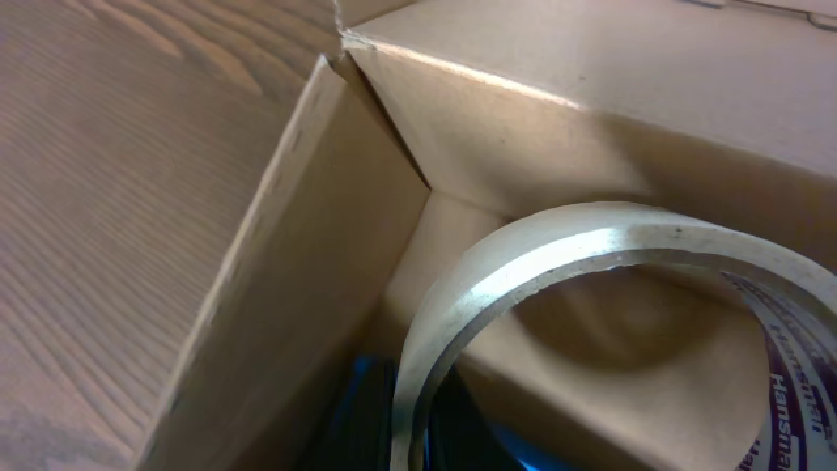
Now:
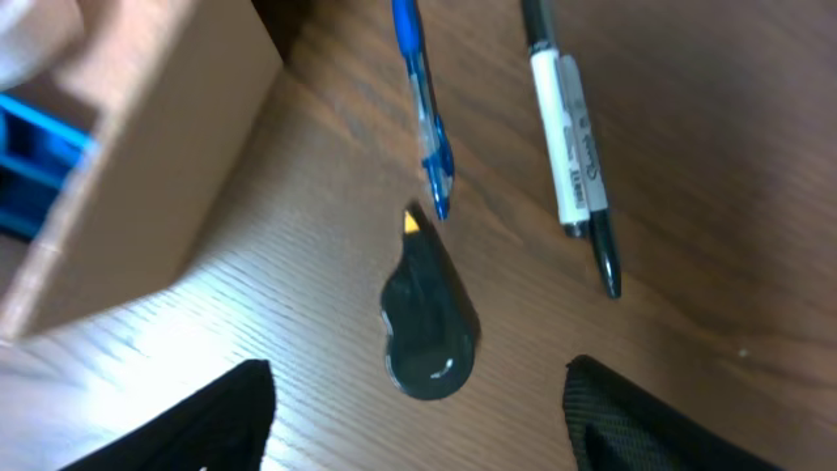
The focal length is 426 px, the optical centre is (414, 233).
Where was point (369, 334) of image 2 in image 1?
out of view
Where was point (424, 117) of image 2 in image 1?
out of view
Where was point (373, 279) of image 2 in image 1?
out of view
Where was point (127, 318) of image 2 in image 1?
out of view
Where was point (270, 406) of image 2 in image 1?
on the gripper
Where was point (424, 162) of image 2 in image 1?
out of view
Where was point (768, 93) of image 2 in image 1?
out of view
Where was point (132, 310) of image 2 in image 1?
out of view
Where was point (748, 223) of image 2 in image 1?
out of view
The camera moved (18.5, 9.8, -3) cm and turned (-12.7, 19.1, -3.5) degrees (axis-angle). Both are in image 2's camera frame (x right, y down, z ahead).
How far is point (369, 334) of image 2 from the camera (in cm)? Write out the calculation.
Match in image 1: out of view, so can't triangulate
Estimated depth ≈ 23.0 cm
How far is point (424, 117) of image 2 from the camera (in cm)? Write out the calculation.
Match in image 1: out of view, so can't triangulate
Estimated depth ≈ 22.9 cm
